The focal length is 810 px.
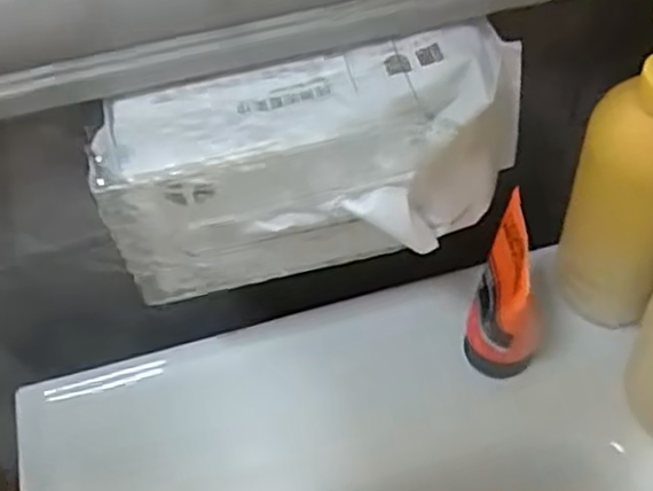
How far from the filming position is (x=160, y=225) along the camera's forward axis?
42.6cm

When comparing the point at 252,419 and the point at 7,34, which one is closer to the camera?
the point at 7,34

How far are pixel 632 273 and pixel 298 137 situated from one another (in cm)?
23.3

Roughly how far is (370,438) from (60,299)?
253 millimetres

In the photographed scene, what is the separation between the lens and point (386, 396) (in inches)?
23.41

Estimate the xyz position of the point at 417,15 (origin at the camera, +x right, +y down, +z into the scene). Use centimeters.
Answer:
(4.8, -12.1, 42.8)

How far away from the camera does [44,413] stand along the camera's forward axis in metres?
0.576

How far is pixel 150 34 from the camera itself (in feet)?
1.348

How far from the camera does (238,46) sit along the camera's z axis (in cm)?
42.4

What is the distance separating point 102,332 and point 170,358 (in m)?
0.104

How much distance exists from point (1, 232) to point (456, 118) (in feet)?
0.993

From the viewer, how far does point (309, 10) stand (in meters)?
0.417

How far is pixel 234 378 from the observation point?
0.585 meters

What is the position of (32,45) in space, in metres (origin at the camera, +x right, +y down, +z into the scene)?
(-0.141, -0.096, 0.399)

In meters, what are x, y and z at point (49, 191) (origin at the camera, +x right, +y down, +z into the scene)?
(-0.171, -0.033, 0.511)

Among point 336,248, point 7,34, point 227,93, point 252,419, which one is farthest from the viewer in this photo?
point 252,419

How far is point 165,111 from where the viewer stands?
0.430 metres

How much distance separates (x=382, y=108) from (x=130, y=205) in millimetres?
135

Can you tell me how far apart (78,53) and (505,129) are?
24.6 centimetres

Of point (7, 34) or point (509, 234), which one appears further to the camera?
point (509, 234)

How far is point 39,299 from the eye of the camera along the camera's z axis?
1.988 ft

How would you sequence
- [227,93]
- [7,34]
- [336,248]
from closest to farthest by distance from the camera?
[7,34] < [227,93] < [336,248]

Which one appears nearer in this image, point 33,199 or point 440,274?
point 33,199
